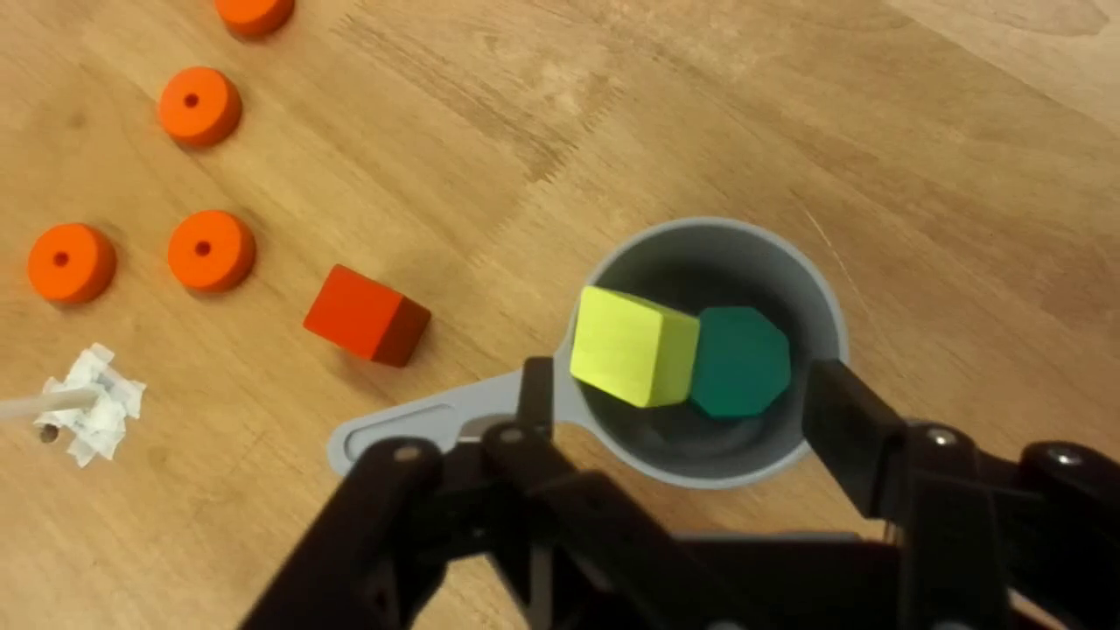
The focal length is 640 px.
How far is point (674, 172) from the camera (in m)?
0.274
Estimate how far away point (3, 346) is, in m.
0.301
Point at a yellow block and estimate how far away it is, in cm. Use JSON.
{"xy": [631, 349], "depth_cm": 19.0}
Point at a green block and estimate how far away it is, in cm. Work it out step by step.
Position in the image: (743, 360)
Edges: (741, 306), (741, 418)
Apparent size = 418 − 306 = 112 px
True size ≈ 3.8 cm
Depth = focal length × true size / apparent size = 640 × 3.8 / 112 = 21.7 cm
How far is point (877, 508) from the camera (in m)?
0.132
